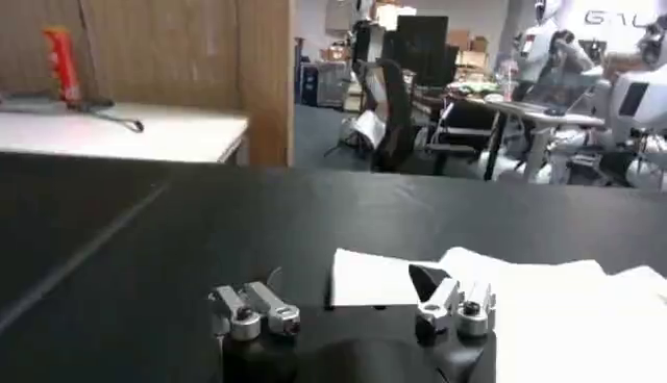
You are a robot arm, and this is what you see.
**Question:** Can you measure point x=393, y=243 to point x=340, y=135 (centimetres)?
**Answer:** 397.6 cm.

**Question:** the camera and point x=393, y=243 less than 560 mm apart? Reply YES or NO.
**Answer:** YES.

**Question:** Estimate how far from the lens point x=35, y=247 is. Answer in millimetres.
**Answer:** 346 mm.

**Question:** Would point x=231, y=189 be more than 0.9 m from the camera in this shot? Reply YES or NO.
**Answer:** NO.

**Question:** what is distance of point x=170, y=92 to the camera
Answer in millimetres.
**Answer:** 1286 mm.

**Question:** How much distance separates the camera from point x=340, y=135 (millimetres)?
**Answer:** 4310 mm.

